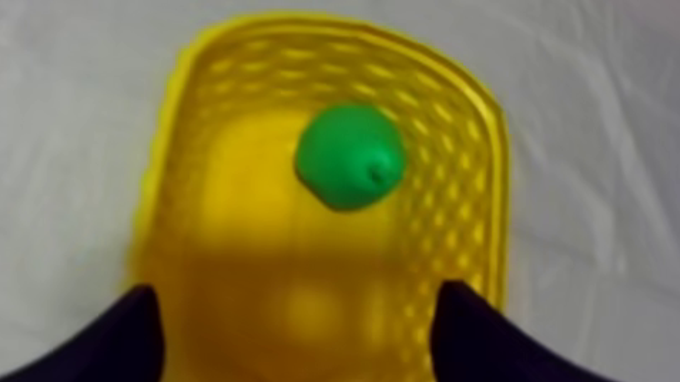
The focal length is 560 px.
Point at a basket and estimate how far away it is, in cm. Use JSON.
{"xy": [475, 99], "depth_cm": 28.3}
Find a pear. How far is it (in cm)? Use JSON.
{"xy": [349, 156], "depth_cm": 30.0}
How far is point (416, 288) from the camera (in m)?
0.319
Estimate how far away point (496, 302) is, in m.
0.256
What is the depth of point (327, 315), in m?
0.326
